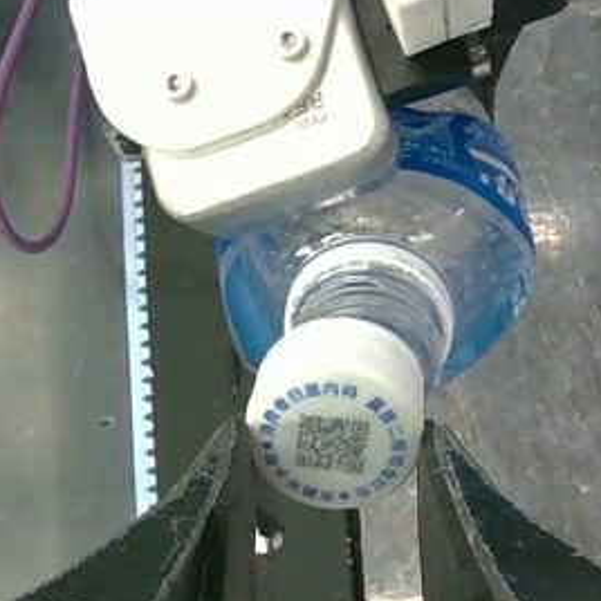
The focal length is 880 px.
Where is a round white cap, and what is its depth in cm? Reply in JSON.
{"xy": [339, 395], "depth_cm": 13.5}
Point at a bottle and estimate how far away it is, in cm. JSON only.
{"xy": [368, 299], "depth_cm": 15.1}
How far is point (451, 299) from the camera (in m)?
0.172
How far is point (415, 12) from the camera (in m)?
0.128
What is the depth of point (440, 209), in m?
0.170
